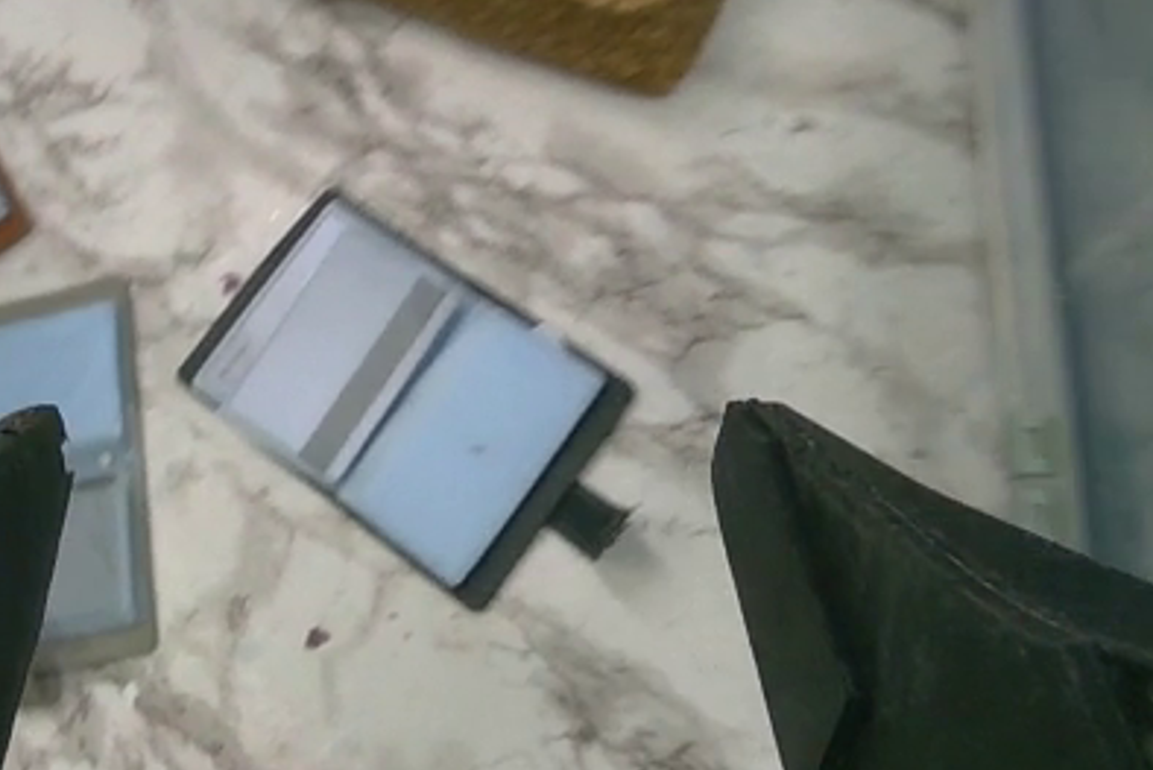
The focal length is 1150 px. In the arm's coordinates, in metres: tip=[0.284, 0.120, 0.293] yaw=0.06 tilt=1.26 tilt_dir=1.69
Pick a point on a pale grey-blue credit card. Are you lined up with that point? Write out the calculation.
Pale grey-blue credit card: at (332, 338)
Going straight down, the gripper lands at: (595, 633)
Error right in the picture ~ -0.097 m
Error up in the picture ~ 0.117 m
Picture right, in the arm's axes = (cos(yaw), sin(yaw)) = (cos(0.06), sin(0.06)) = (0.998, 0.060)
Picture up, in the arm's axes = (-sin(yaw), cos(yaw)) = (-0.060, 0.998)
Move = error right * picture right + error up * picture up = -0.097 * (0.998, 0.060) + 0.117 * (-0.060, 0.998) = (-0.104, 0.111) m
Goal = tip + move = (0.284, 0.120) + (-0.104, 0.111) = (0.180, 0.231) m
Distance to move = sqrt((-0.104)**2 + 0.111**2) = 0.152 m
Lined up (within 0.02 m)? 0.152 >= 0.02, so no
